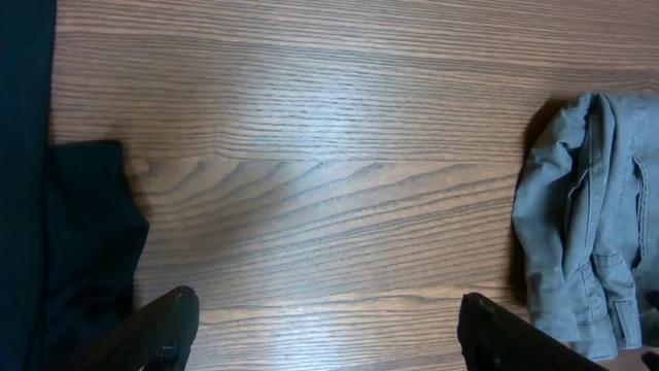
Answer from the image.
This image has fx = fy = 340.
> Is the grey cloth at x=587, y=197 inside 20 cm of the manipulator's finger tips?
no
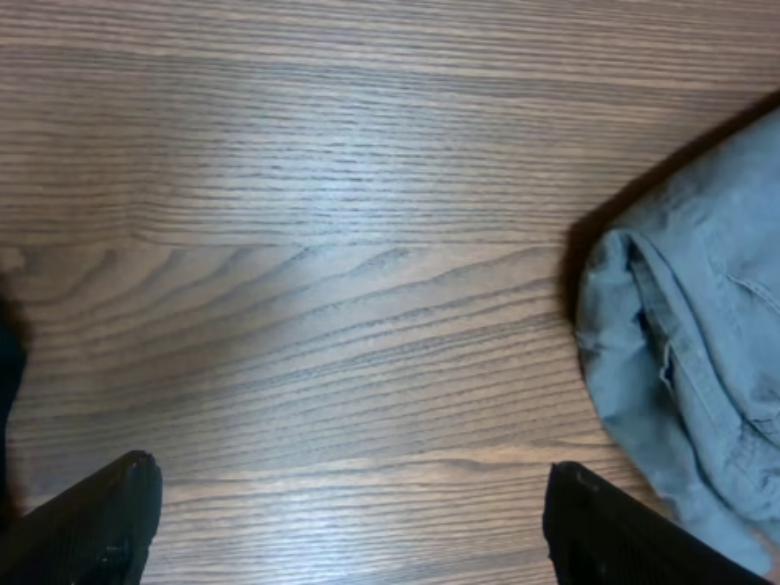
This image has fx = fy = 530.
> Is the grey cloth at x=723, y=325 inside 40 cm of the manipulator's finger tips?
yes
